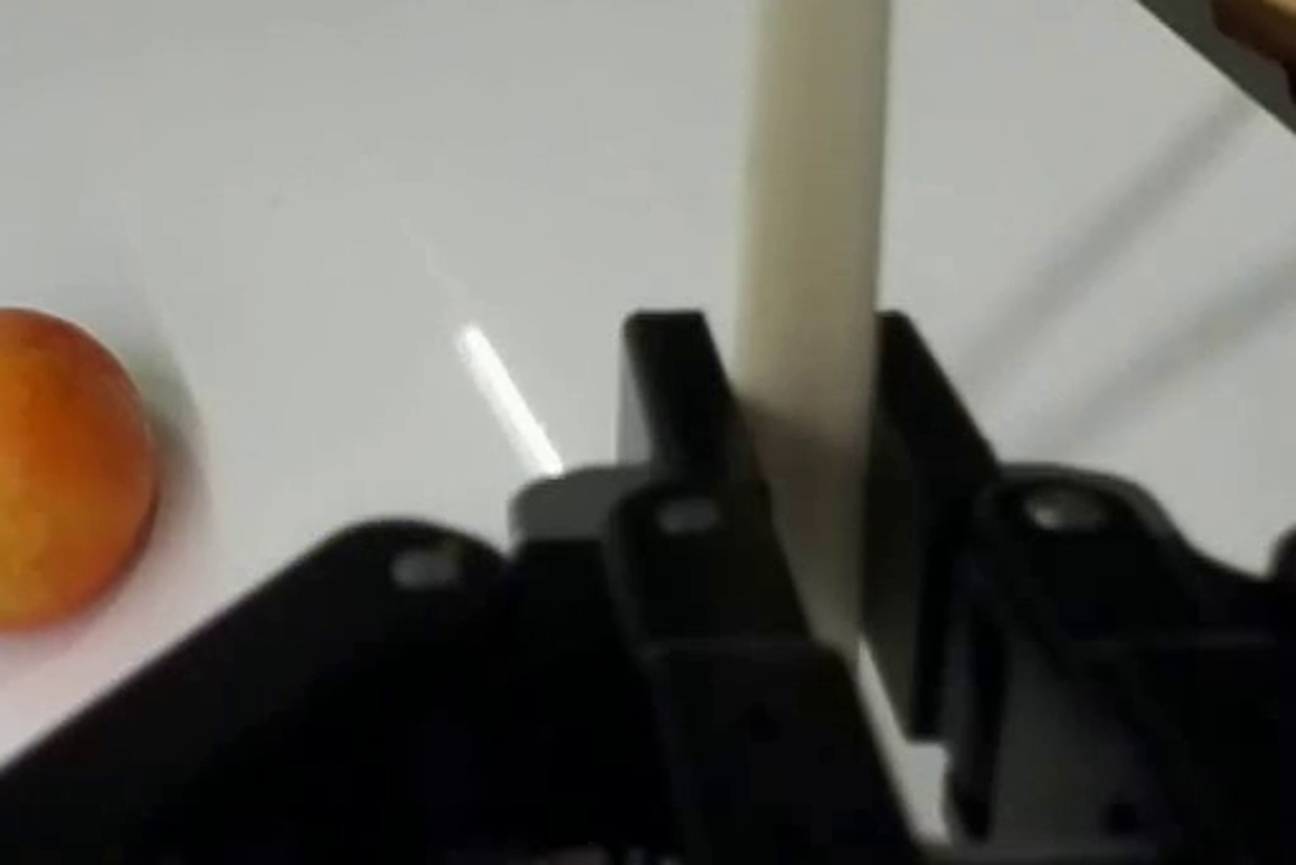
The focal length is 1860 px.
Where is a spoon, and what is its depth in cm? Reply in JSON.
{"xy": [825, 39], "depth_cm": 15.2}
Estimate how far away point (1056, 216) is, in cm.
41.0
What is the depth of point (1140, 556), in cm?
12.3
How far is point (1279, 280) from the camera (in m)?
0.380
